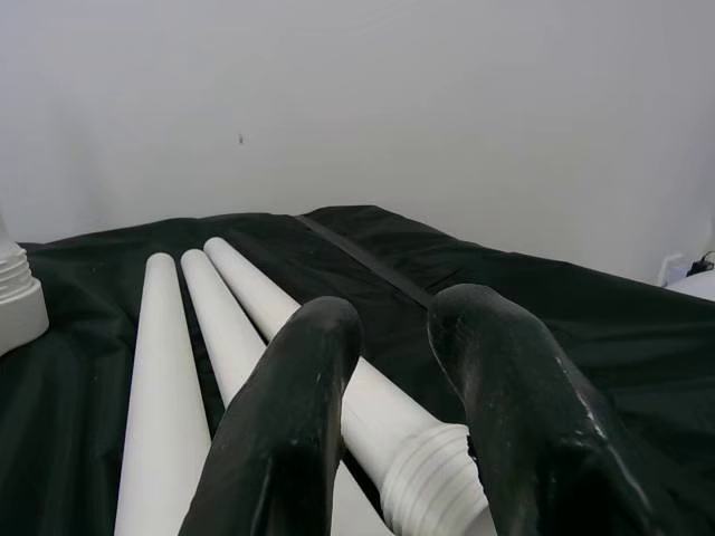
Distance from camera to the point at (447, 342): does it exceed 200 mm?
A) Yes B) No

B) No

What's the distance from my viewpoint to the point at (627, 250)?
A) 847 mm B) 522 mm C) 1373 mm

A) 847 mm

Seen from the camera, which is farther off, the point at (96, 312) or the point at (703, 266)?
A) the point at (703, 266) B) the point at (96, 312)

A) the point at (703, 266)

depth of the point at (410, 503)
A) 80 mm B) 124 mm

B) 124 mm

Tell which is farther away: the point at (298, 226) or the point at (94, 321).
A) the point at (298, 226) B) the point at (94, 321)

A) the point at (298, 226)

